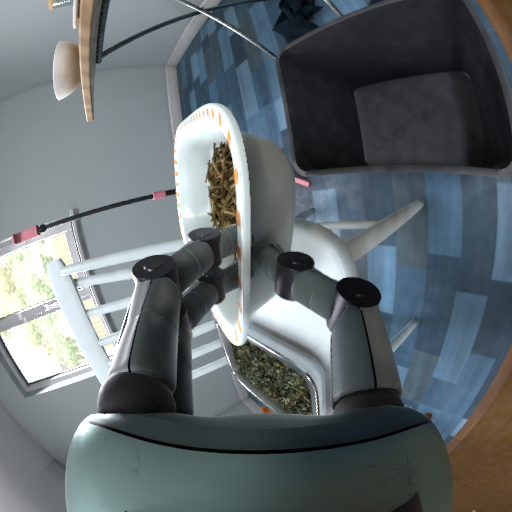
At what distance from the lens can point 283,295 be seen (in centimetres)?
10.6

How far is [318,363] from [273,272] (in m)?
0.261

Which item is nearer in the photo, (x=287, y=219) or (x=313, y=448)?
(x=313, y=448)

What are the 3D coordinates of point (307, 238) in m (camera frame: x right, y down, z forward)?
(0.062, -0.021, 0.261)

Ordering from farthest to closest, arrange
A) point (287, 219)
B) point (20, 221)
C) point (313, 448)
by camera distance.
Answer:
point (20, 221) → point (287, 219) → point (313, 448)

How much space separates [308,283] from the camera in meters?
0.092

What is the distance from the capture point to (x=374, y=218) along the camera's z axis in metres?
0.612

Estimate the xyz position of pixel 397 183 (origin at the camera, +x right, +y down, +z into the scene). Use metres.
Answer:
(0.403, -0.206, 0.514)

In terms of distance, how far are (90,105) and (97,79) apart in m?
1.563

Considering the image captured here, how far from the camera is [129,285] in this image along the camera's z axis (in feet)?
4.781

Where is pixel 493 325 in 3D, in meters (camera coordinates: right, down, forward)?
(0.672, 0.197, 0.336)

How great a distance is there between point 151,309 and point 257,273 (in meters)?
0.083

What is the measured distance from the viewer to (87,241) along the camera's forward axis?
123.9 cm

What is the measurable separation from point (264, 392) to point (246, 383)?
0.072 meters

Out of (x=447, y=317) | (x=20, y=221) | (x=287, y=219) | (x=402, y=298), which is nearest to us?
(x=287, y=219)

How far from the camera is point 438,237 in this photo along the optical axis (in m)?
0.456

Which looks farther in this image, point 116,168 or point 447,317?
point 116,168

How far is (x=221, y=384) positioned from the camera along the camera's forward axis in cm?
203.2

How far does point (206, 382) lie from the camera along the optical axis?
1.924 metres

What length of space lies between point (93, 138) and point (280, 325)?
175.4cm

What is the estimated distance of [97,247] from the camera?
1.289 m

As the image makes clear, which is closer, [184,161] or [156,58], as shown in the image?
[184,161]

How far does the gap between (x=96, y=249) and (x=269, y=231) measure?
1.629 metres
